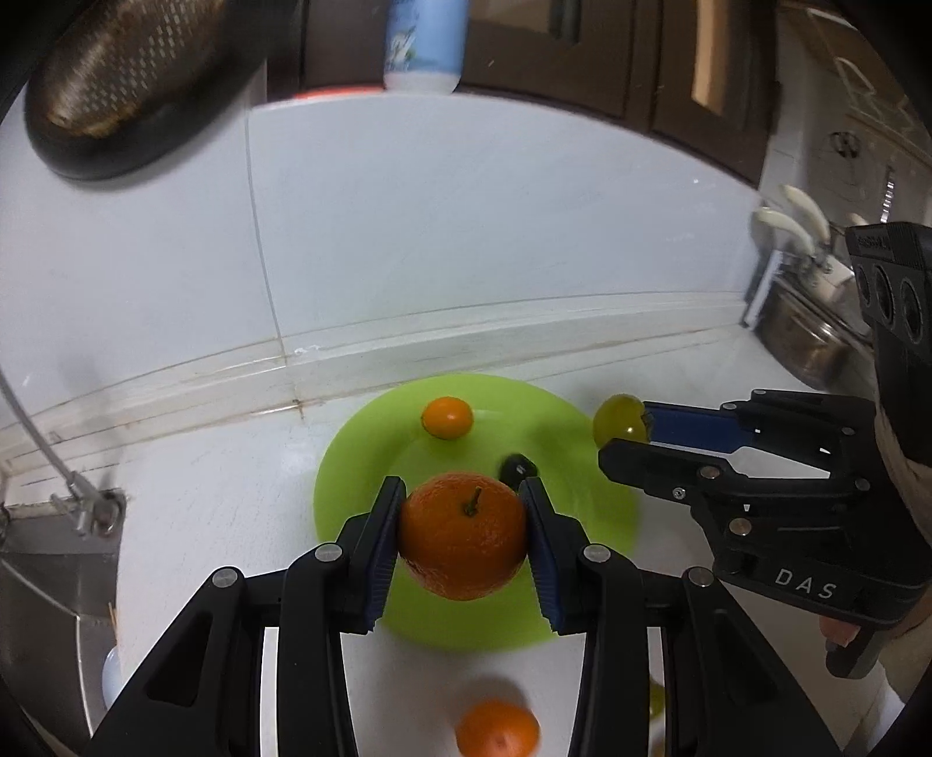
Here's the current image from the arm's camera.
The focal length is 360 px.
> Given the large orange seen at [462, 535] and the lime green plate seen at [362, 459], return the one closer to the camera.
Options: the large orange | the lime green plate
the large orange
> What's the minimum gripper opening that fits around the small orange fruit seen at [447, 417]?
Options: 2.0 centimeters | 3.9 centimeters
3.9 centimeters
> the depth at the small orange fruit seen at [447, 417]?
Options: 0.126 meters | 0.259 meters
0.259 meters
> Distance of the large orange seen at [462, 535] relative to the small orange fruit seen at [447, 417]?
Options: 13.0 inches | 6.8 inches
6.8 inches
